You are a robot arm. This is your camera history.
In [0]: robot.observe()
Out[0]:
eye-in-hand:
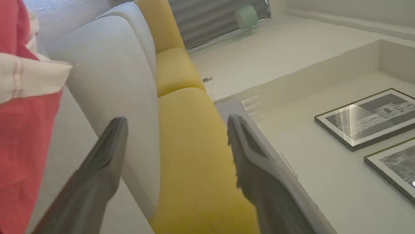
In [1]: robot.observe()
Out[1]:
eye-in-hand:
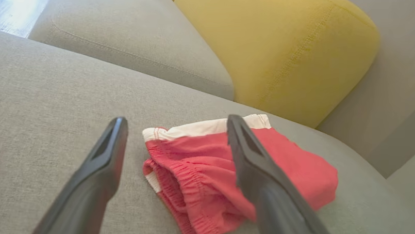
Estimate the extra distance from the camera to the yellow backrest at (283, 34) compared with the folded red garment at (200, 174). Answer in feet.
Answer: 1.7 feet farther.
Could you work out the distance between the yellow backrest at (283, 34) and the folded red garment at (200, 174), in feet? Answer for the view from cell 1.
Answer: 2.0 feet
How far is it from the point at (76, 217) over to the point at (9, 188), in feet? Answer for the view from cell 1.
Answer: My estimate is 0.5 feet.
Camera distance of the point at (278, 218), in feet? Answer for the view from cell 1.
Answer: The point at (278, 218) sits about 0.2 feet away.
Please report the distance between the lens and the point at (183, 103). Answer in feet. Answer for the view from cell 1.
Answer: Around 1.3 feet.
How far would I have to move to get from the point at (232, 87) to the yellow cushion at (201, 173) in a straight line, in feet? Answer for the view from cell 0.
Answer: The distance is about 4.5 feet.
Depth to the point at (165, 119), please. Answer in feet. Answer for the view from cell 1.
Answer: It's 1.1 feet away.
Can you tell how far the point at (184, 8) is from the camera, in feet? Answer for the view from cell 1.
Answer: Approximately 4.4 feet.
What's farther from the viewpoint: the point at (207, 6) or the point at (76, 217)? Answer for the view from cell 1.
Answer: The point at (207, 6) is further away.
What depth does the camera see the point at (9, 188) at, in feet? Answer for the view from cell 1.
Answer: Roughly 0.6 feet.
